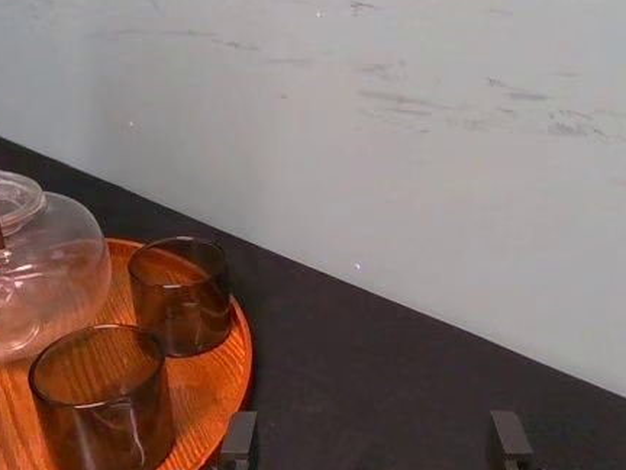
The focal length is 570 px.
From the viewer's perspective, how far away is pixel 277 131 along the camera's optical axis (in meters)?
0.50

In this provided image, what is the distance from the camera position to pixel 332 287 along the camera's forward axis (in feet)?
1.59

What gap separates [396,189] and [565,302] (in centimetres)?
15.1

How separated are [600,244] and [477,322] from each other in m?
0.12

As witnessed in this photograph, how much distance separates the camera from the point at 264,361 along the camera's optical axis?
396 mm

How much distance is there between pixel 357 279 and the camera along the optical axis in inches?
19.68

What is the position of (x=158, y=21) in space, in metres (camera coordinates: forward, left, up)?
(0.547, 0.142, 0.198)

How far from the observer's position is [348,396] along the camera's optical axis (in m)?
0.37

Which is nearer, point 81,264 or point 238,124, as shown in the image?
point 81,264

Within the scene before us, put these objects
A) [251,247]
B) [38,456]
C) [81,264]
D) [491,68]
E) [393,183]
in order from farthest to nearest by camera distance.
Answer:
1. [251,247]
2. [393,183]
3. [81,264]
4. [491,68]
5. [38,456]

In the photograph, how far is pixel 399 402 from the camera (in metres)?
0.36

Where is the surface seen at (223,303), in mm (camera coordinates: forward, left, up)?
(393, 60, -47)

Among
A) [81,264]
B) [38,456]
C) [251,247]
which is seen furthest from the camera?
[251,247]

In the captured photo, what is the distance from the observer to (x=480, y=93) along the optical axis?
0.38 metres

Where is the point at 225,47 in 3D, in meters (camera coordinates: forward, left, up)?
(0.506, 0.075, 0.162)

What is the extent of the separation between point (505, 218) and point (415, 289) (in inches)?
4.07

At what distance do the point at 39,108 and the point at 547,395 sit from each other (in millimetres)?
666

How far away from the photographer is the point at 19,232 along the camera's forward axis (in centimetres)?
37.5

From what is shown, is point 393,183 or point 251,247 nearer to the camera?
point 393,183

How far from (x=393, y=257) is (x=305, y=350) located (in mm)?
113

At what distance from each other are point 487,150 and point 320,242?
7.11 inches

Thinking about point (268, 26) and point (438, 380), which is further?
point (268, 26)

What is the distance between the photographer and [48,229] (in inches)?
15.35
